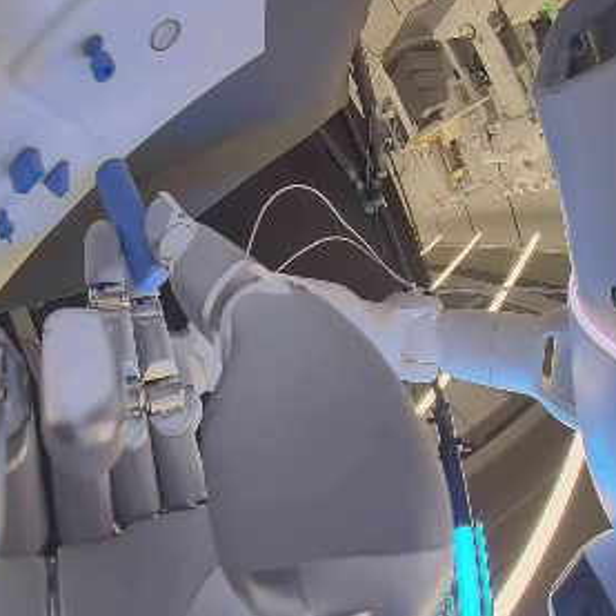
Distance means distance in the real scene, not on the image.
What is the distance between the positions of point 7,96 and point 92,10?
0.06m

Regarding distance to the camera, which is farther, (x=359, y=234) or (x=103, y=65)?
(x=359, y=234)

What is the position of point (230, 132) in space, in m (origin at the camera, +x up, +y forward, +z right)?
(0.195, 0.380, -0.096)

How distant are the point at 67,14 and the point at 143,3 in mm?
45

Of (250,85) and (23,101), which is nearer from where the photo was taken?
(23,101)

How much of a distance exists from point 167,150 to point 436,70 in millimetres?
1954

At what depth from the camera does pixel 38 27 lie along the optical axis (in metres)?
0.08

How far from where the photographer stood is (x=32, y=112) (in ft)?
0.38

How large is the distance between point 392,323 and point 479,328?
0.13 meters

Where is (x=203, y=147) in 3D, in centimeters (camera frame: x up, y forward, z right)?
(17.3, 36.4, -13.0)

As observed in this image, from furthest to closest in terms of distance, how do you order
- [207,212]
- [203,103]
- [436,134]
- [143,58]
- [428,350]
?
[436,134] > [207,212] > [428,350] > [203,103] > [143,58]

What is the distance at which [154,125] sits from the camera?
239 millimetres

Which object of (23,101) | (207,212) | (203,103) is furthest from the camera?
(207,212)

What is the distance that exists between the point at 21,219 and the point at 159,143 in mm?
156

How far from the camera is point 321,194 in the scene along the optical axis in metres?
0.70

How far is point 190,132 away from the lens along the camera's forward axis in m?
0.30

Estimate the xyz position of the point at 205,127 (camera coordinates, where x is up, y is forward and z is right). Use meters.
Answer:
(0.174, 0.321, -0.111)

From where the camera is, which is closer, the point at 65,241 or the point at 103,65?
the point at 103,65

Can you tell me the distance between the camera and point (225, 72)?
24.7 centimetres

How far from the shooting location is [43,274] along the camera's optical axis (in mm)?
314

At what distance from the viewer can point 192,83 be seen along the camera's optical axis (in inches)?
8.85

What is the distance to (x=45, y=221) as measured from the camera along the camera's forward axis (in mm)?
220

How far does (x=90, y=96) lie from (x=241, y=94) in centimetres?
19.1
